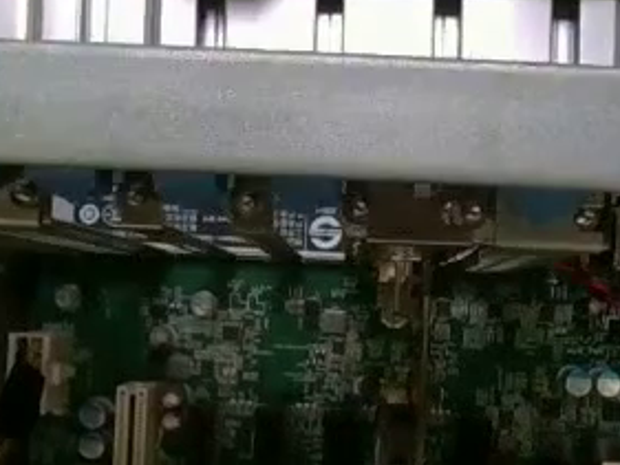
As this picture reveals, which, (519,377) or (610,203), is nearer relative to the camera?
(610,203)

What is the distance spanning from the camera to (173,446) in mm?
262

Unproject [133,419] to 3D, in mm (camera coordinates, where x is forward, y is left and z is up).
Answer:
(255, 52, -56)

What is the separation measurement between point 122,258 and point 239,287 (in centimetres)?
3.7

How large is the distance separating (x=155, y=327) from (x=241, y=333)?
0.027 meters

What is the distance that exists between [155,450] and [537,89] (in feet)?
0.606

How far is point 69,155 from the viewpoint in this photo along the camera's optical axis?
11.8 cm

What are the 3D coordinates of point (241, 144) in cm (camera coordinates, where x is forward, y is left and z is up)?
(11.7, 0.9, 1.1)

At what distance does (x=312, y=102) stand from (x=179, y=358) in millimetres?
165

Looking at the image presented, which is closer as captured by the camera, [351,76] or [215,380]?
[351,76]

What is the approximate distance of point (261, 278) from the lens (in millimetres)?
269

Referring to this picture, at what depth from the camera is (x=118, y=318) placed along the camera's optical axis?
0.269 m

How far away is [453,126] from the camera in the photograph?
11.6 cm

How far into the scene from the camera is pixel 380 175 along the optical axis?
11.7 cm

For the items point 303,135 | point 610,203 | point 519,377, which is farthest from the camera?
point 519,377

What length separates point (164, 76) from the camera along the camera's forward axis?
0.118 m

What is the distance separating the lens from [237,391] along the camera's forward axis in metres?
0.265

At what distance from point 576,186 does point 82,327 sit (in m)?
0.190

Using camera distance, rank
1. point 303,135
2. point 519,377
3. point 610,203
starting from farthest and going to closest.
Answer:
point 519,377 → point 610,203 → point 303,135

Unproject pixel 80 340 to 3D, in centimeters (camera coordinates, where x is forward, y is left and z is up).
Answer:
(26.9, 7.1, -3.4)

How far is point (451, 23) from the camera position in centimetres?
29.6

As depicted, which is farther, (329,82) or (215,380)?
(215,380)
